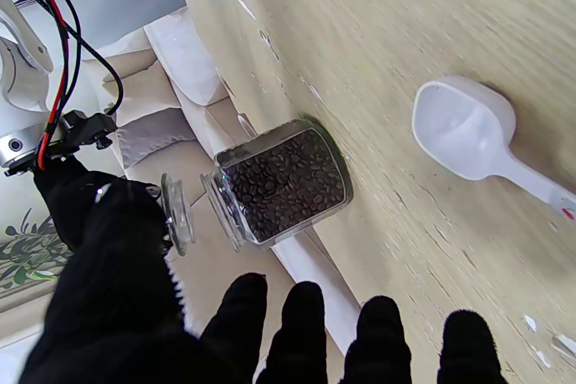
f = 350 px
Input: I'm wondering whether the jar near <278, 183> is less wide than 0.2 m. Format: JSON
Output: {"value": true}
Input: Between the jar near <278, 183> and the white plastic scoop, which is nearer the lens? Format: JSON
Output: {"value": "white plastic scoop"}
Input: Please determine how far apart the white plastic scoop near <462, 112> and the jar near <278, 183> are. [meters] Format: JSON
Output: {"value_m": 0.219}
